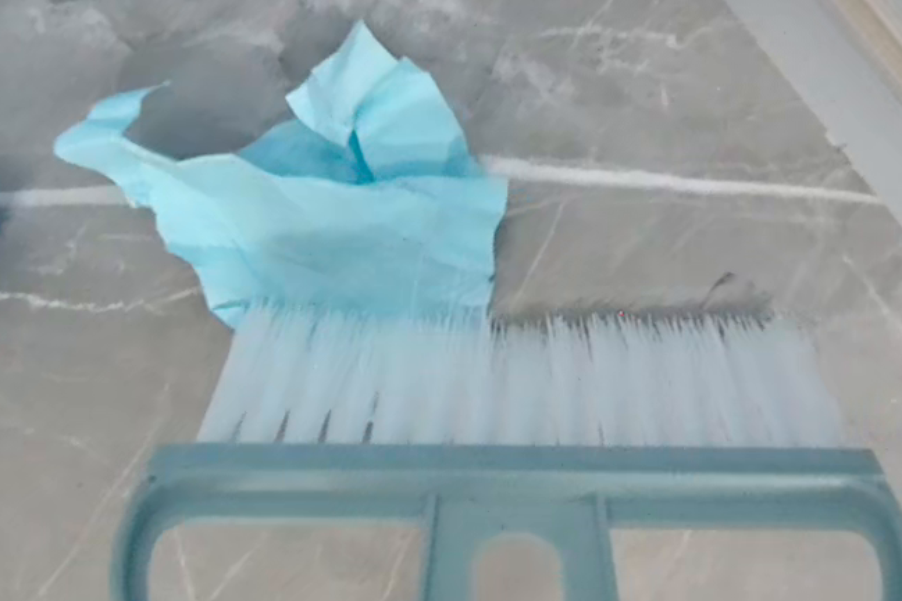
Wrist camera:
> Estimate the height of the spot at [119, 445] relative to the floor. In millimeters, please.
Around 0 millimetres
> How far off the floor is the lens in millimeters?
Around 180 millimetres
